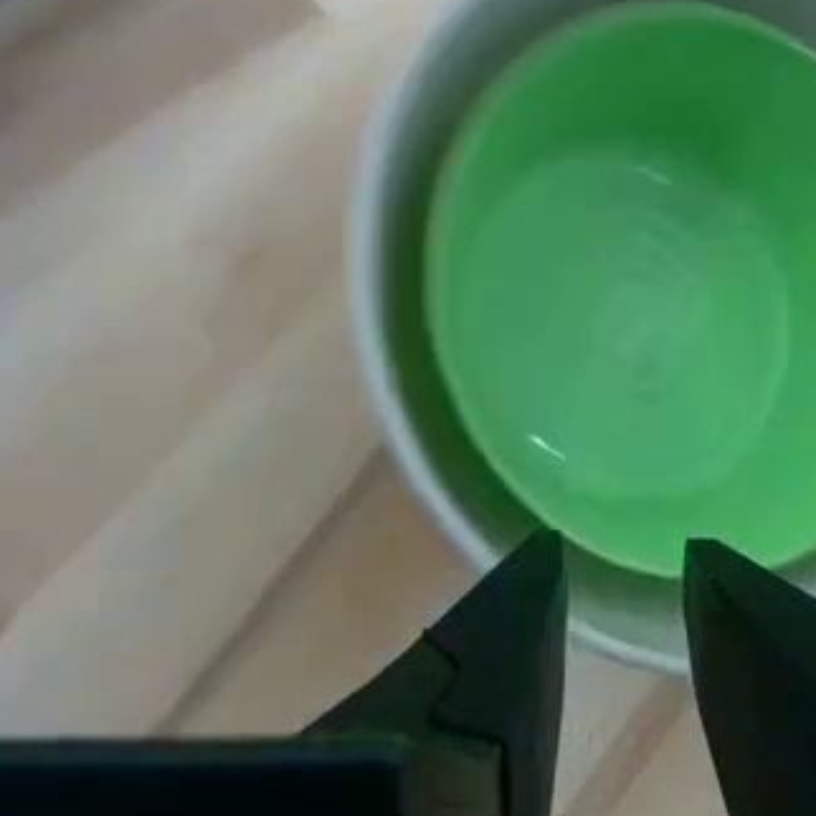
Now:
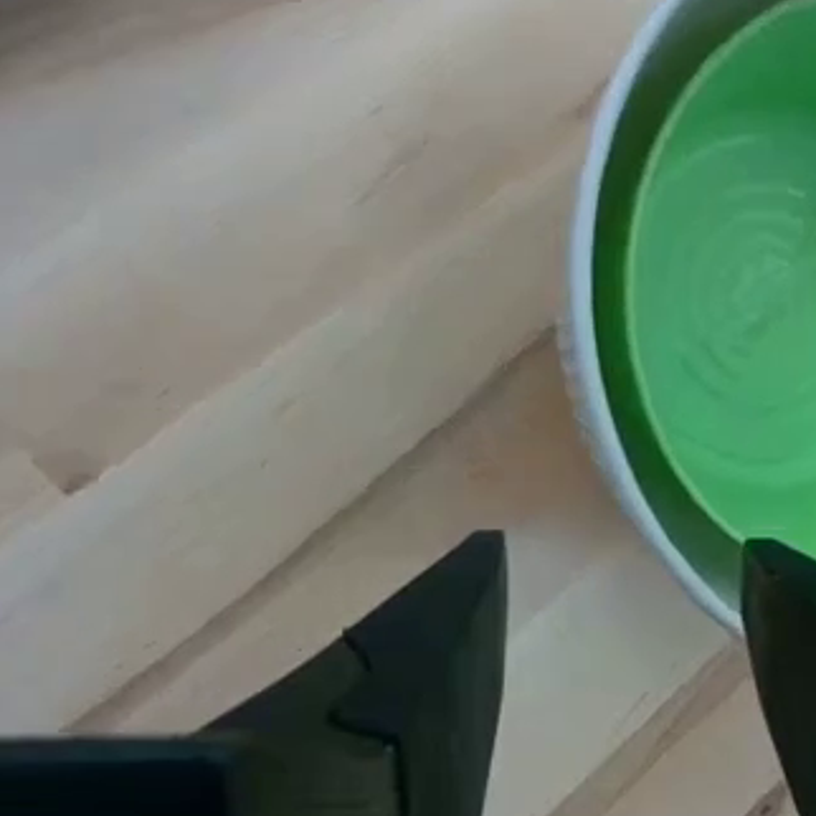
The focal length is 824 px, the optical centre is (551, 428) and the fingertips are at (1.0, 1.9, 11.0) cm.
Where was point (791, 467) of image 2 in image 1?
[690, 478]
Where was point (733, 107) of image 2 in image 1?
[531, 154]
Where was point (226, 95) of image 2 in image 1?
[57, 249]
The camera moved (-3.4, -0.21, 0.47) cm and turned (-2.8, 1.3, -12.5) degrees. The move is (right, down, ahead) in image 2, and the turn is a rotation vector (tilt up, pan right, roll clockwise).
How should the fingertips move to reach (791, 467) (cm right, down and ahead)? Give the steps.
Same point in image 1: (690, 478)
Lens distortion: small
With the camera's turn undone = (690, 478) rotated by (2.8, -1.3, 12.5) degrees = (661, 465)
Parallax in x = 661 - 791 = -130 px
Pixels from centre = 661 - 551 = 110 px
Depth = (focal length · move right - pixels from centre · move ahead) / parallax = (824 · (-3.4) - 110 · 0.47) / (-130) = (-2801.6 - 51.7) / (-130) = -2853.3 / (-130) = 21.9 cm
Right of the camera = (x - centre x) · depth / focal length = (791 - 551) · 21.9 / 824 = 6.4 cm
Down from the camera = (y - centre y) · depth / focal length = (467 - 428) · 21.9 / 824 = 1.0 cm
Offset = (right, down, depth) - fingertips = (6.4, 1.0, 21.9) - (1.0, 1.9, 11.0) = (5.4, -0.9, 10.9) cm
If I closed now, would that point be between the fingertips? no
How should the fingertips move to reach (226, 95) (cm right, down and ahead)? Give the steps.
Same point in image 1: (57, 249)
Lens distortion: small
With the camera's turn undone = (57, 249) rotated by (2.8, -1.3, 12.5) degrees = (80, 96)
Parallax in x = 80 - 226 = -146 px
Pixels from centre = 80 - 551 = -471 px
Depth = (focal length · move right - pixels from centre · move ahead) / parallax = (824 · (-3.4) - (-471) · 0.47) / (-146) = (-2801.6 - (-221.37)) / (-146) = -2580.23 / (-146) = 17.7 cm
Right of the camera = (x - centre x) · depth / focal length = (226 - 551) · 17.7 / 824 = -7.0 cm
Down from the camera = (y - centre y) · depth / focal length = (95 - 428) · 17.7 / 824 = -7.2 cm
Offset = (right, down, depth) - fingertips = (-7.0, -7.2, 17.7) - (1.0, 1.9, 11.0) = (-8.0, -9.1, 6.7) cm
If I closed now, would that point be between the fingertips? no
